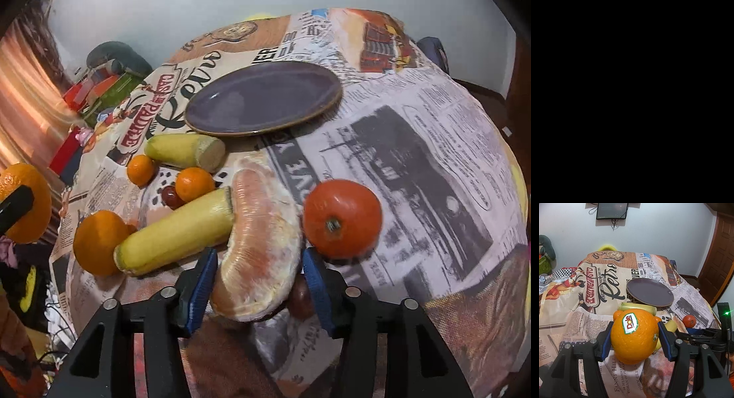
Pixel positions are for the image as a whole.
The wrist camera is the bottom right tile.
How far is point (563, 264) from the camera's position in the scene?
1.055 m

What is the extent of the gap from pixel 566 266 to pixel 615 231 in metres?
0.942

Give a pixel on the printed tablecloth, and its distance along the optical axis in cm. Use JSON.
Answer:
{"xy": [609, 286], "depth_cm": 36.0}

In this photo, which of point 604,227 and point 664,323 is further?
point 604,227

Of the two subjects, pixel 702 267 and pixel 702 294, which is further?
pixel 702 267

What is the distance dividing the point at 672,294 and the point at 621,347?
1.120 ft

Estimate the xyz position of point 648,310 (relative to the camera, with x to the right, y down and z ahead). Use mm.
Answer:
(34, 28, 266)

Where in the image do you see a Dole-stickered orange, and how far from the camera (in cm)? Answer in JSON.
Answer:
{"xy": [634, 336], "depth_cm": 8.7}

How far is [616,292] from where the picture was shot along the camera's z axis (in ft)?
1.120

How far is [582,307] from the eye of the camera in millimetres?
242

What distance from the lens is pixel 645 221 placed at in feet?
3.186

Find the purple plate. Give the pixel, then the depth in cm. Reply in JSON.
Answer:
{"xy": [650, 292], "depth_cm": 37.3}

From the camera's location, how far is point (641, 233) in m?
1.099

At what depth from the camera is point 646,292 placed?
1.222 feet

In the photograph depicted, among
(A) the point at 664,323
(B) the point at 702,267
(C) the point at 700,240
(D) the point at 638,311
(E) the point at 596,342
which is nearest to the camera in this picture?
(E) the point at 596,342

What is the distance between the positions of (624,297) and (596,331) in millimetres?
156

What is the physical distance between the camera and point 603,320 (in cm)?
24.9

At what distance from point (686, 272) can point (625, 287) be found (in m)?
1.987

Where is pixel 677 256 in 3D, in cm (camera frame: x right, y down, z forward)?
(78.2, -84.4, 151.1)

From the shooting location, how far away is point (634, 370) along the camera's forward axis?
6.12 inches
